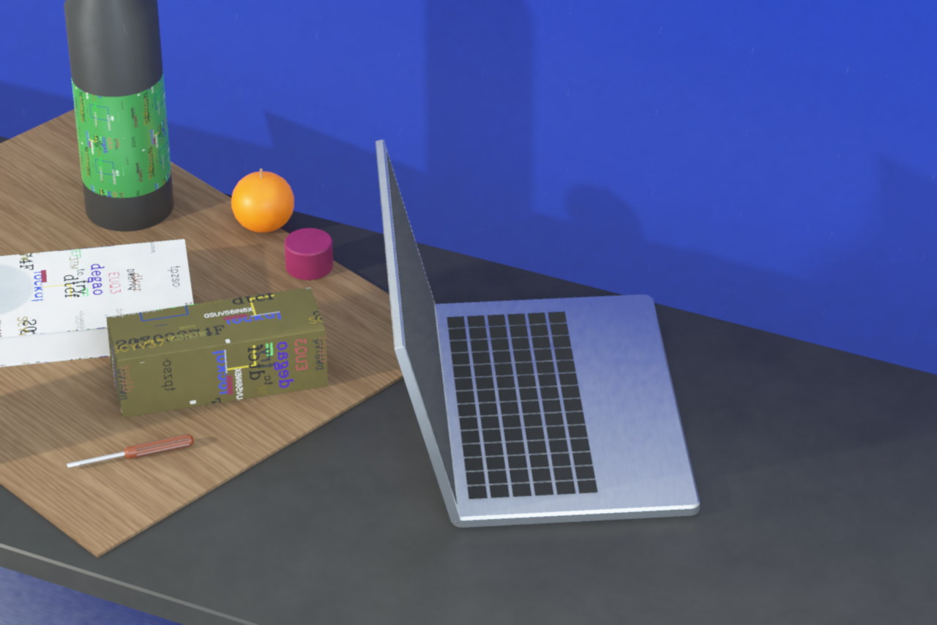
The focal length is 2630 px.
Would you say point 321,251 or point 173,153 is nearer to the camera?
point 321,251

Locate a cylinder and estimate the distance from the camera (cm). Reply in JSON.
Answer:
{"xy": [308, 254], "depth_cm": 250.6}

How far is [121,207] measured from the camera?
8.447ft

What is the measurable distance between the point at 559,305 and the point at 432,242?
0.51 m

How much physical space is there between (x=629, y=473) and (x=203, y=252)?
1.736 ft

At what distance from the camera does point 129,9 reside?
96.77 inches

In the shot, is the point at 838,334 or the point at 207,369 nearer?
the point at 207,369

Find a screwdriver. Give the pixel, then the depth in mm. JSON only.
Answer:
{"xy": [145, 449], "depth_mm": 2302}

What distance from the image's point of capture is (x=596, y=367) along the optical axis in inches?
94.38

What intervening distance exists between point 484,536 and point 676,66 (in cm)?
67.5

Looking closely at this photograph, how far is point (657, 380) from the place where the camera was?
7.815 feet

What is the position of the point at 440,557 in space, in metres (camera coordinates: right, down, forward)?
(-0.024, 0.205, 2.206)

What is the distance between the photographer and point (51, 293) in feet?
8.04

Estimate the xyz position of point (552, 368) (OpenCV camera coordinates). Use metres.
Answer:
(0.076, 0.051, 2.395)

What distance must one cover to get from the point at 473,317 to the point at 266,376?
215 mm

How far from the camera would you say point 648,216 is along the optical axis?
110.91 inches

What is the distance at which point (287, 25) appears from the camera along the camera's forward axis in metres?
2.88

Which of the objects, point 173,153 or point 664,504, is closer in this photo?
point 664,504

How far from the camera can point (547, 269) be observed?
114.77 inches
